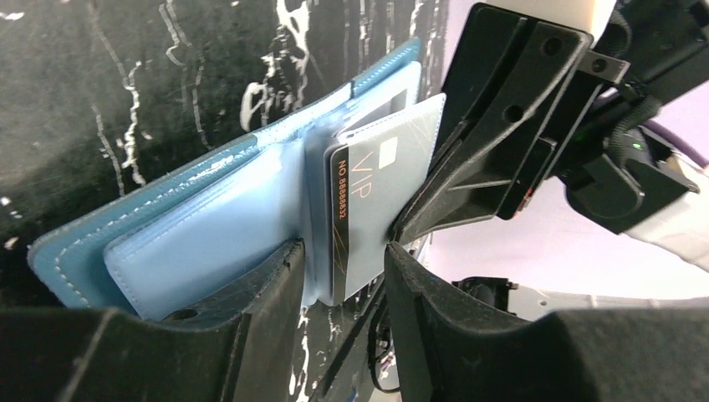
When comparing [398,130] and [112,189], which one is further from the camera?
[398,130]

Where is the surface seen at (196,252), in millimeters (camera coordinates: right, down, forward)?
(-43, 14, 102)

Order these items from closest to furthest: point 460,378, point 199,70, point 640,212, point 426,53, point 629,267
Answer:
point 460,378, point 199,70, point 640,212, point 426,53, point 629,267

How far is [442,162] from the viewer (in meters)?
0.170

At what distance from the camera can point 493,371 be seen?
0.047 m

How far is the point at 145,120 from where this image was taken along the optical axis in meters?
0.102

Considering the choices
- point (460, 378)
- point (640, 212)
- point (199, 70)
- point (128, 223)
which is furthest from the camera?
point (640, 212)

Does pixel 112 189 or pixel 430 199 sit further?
pixel 430 199

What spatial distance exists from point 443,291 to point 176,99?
0.318 feet

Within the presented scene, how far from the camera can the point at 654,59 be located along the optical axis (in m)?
0.207

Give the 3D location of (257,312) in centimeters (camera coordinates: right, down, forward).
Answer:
(-1.9, 2.3, 7.6)

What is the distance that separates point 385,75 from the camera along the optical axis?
146 mm

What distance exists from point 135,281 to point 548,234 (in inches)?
28.39

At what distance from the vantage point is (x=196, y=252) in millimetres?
102

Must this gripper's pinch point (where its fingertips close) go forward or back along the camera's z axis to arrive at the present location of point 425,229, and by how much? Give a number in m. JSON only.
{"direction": "forward", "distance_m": 0.029}

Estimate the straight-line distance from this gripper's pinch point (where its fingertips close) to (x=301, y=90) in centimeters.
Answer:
8.5

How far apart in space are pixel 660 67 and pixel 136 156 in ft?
0.900

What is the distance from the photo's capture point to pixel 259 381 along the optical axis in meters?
0.076

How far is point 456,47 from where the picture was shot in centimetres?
18.5

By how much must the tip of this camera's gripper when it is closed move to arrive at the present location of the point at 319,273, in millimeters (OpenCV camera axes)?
(-10, 12, 6)

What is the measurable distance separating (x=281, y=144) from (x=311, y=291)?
0.075 meters

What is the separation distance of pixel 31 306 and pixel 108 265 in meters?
0.020

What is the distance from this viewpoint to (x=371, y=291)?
382 millimetres

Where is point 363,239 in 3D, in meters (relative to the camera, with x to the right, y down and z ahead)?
(0.007, 0.015, 0.154)

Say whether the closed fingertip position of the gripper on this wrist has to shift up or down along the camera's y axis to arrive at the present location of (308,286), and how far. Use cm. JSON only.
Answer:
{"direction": "down", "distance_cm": 1.9}

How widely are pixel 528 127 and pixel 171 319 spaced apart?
0.178 m

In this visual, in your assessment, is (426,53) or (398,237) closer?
(398,237)
